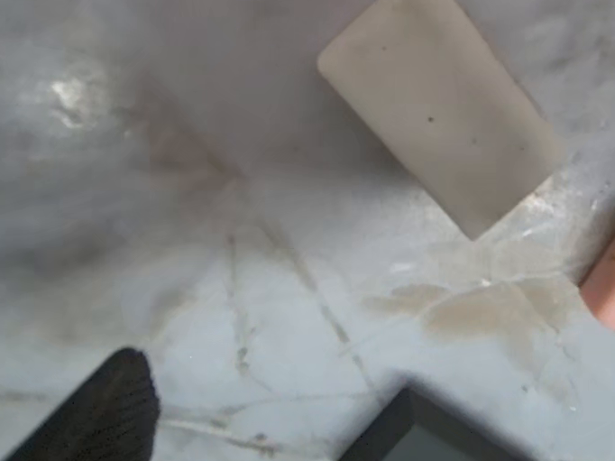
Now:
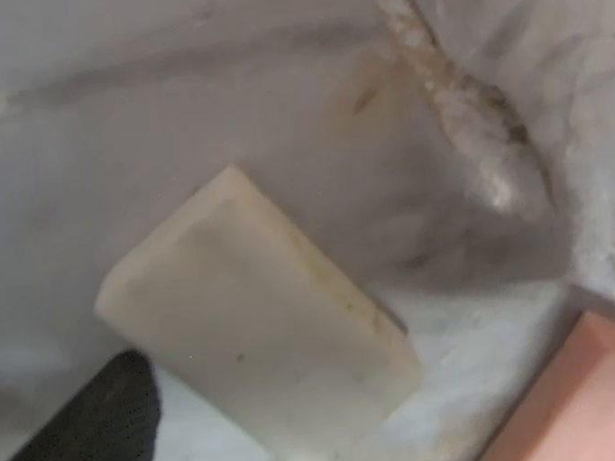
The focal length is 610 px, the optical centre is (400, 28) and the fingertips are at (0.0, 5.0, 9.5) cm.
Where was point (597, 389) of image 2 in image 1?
out of view
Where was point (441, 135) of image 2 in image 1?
out of view
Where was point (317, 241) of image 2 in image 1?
[484, 36]
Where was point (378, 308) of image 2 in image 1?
[529, 101]
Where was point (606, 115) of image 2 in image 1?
out of view
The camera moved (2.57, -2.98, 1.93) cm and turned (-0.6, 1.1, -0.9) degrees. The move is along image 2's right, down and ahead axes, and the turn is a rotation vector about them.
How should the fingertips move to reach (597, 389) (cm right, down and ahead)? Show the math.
Same point in image 1: out of view, so can't triangulate
Estimated depth ≈ 10.3 cm
Right of the camera ≈ 3.3 cm
Down from the camera ≈ 5.7 cm
Offset = (right, down, depth) - fingertips = (3.3, 5.7, 10.3) - (0.0, 5.0, 9.5) = (3.3, 0.7, 0.8) cm
If I closed now, would that point be between the fingertips? maybe
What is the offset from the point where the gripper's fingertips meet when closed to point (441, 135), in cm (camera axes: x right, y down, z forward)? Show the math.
Same point in image 1: out of view, so can't triangulate
Estimated depth ≈ 9.4 cm
Right of the camera ≈ 0.6 cm
Down from the camera ≈ 1.5 cm
Offset = (right, down, depth) - fingertips = (0.6, 1.5, 9.4) - (0.0, 5.0, 9.5) = (0.6, -3.5, -0.1) cm
If I closed now, would that point be between the fingertips? no
